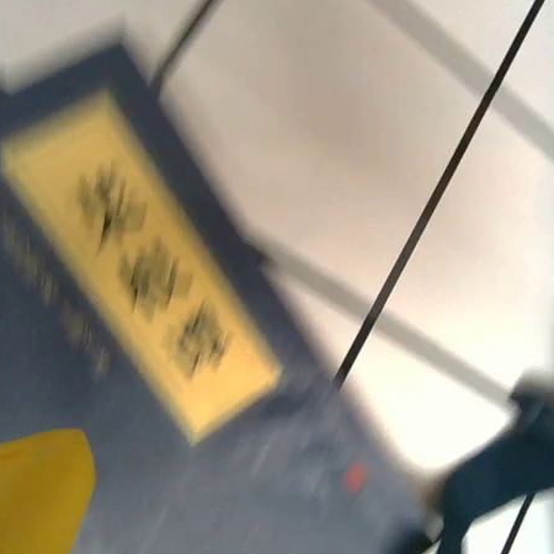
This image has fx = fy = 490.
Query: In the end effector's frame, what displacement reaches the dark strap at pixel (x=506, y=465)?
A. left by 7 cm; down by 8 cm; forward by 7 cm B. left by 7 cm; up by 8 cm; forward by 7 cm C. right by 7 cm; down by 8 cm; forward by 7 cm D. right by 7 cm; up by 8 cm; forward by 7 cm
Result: C
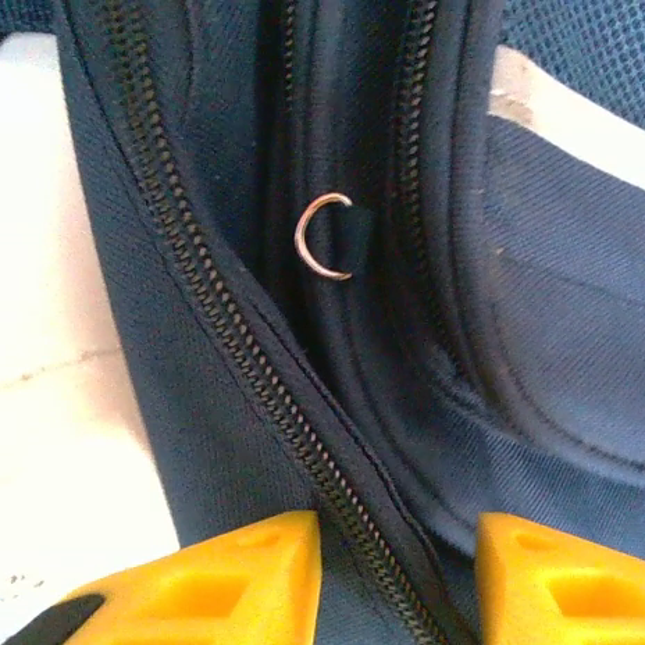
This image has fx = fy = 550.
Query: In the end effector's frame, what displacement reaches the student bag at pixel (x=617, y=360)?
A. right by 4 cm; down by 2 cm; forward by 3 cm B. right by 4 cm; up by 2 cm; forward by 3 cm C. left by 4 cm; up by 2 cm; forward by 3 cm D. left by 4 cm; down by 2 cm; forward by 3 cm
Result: B
